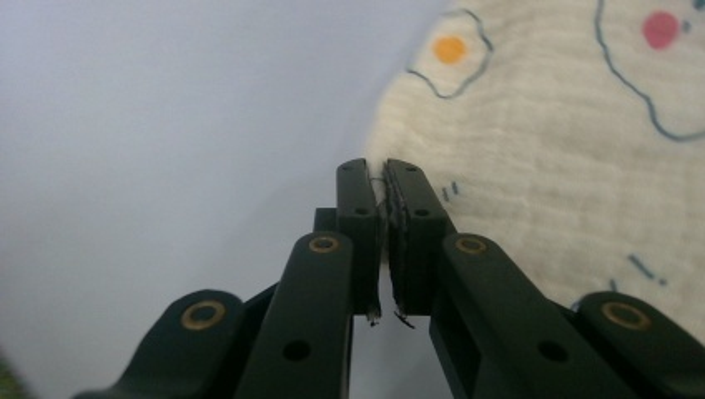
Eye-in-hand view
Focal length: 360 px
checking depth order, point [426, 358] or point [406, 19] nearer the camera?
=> point [426, 358]
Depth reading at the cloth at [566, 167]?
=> 0.117 m
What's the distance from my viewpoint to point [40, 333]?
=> 0.128 m
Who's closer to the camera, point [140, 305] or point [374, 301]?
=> point [374, 301]
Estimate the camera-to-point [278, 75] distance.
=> 0.139 m
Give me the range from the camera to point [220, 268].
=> 0.125 m
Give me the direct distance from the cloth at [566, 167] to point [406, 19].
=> 0.080 m
